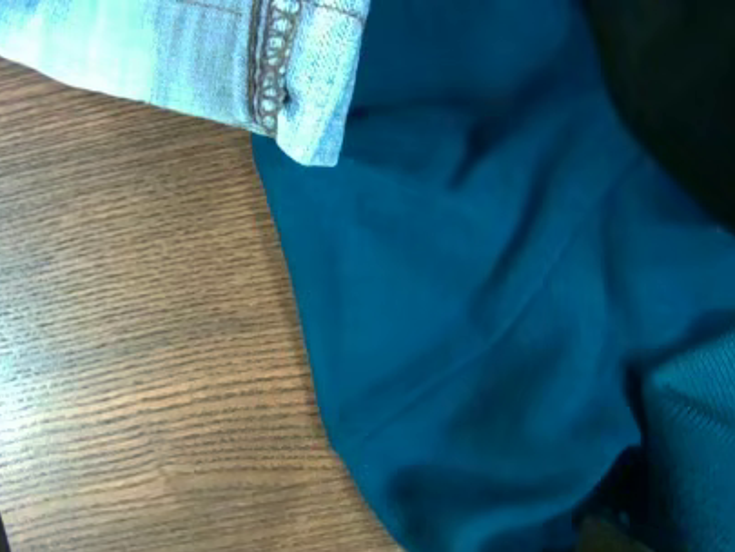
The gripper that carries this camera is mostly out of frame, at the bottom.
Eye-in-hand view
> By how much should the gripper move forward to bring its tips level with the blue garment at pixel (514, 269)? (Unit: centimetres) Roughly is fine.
8 centimetres
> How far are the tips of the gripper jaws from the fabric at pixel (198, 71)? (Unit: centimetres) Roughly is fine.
12 centimetres
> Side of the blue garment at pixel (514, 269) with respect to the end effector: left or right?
right
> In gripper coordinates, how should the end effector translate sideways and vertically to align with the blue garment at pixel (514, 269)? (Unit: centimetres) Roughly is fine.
right 5 centimetres / up 2 centimetres
